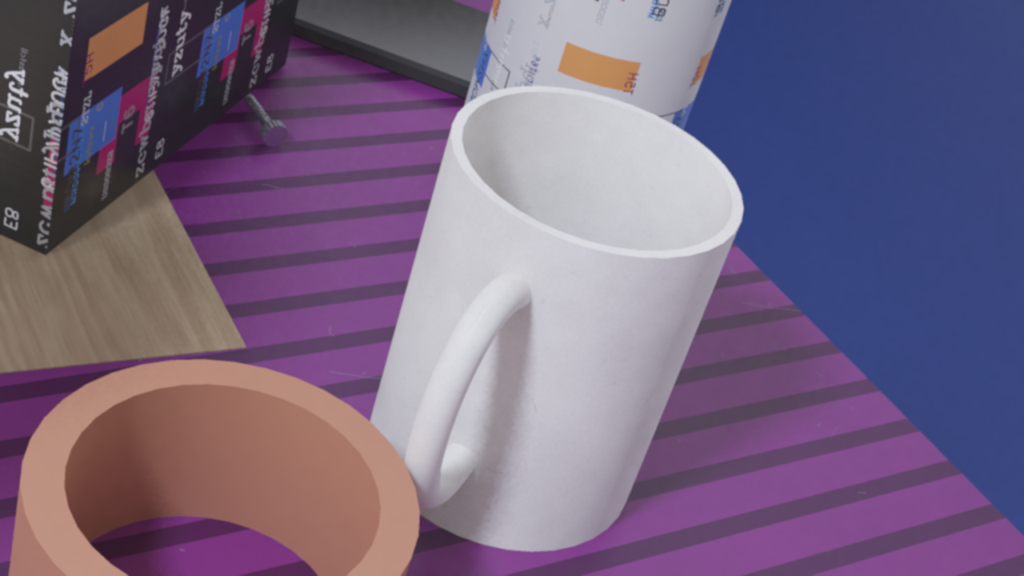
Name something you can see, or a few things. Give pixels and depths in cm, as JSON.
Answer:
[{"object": "mug", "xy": [558, 308], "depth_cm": 42.7}]

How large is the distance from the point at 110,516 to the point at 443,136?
26.0 centimetres

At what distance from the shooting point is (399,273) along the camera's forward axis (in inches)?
22.53

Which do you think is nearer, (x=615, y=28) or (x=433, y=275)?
(x=433, y=275)

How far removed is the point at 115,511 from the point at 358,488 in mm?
69

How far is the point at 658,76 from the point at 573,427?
0.180 m

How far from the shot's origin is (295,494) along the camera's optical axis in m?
0.444

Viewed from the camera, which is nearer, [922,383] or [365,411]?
[365,411]

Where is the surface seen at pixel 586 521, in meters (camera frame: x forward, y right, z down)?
(0.480, 0.022, 0.068)

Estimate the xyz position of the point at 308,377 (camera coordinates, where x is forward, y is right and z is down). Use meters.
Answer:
(0.515, -0.064, 0.028)

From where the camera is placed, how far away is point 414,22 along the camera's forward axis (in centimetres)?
70.9

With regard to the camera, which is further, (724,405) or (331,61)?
(331,61)

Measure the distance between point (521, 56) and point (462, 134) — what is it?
154 millimetres

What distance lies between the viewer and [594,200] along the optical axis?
0.499 m

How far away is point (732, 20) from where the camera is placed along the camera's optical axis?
296.1 centimetres

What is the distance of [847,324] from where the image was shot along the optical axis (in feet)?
7.370

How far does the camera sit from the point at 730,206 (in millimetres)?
453

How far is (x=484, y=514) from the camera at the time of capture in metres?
0.469
